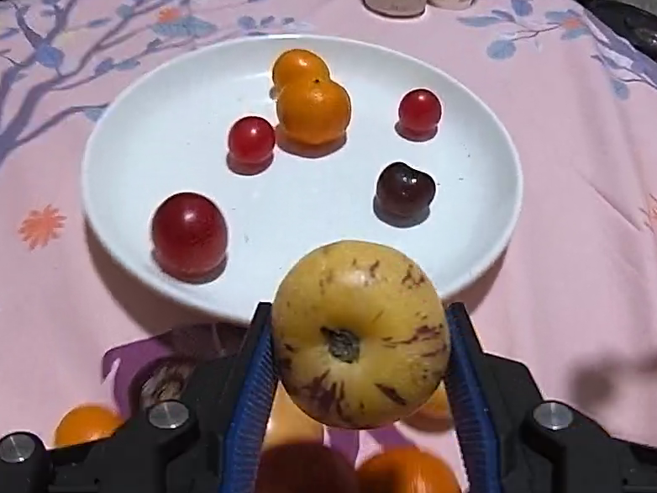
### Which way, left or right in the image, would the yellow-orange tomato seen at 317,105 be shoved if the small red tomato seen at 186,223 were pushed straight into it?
Right.

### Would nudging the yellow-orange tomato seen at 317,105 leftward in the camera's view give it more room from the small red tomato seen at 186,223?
No.

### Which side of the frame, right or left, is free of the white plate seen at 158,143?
Right.

